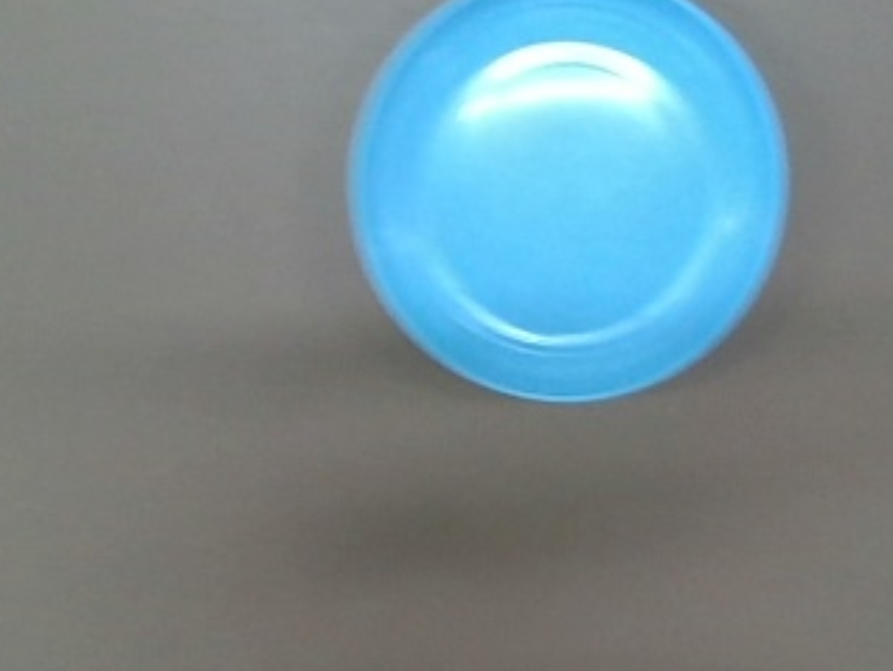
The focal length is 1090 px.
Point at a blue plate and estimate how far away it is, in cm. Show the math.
Position in the image: (568, 189)
Edges: (414, 338), (723, 28)
Span in the image = √((723 - 414)² + (338 - 28)²) = 438 px
Physical span ≈ 19.8 cm
Distance = focal length × physical span / span in the image = 1090 × 19.8 / 438 = 49.3 cm
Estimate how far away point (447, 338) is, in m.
0.522
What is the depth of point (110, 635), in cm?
58.0
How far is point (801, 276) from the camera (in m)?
0.534
